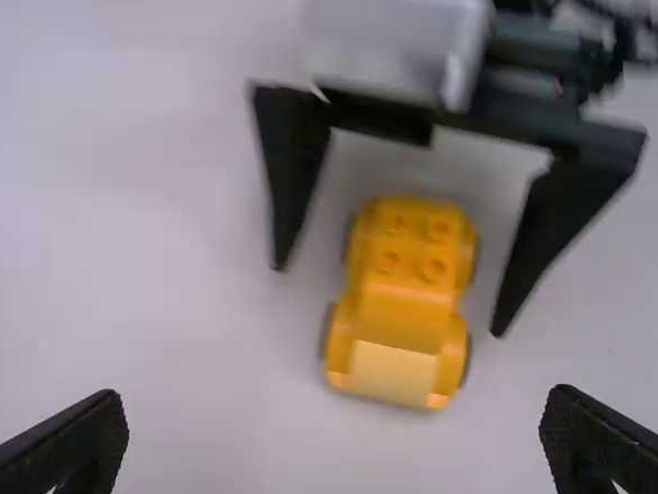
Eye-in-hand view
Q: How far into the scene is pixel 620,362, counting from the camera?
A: Approx. 197 mm
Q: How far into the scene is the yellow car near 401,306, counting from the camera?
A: Approx. 158 mm
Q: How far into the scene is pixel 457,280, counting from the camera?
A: Approx. 174 mm
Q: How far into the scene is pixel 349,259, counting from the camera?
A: Approx. 192 mm
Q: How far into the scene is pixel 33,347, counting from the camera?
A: Approx. 205 mm
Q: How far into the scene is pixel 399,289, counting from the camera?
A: Approx. 158 mm
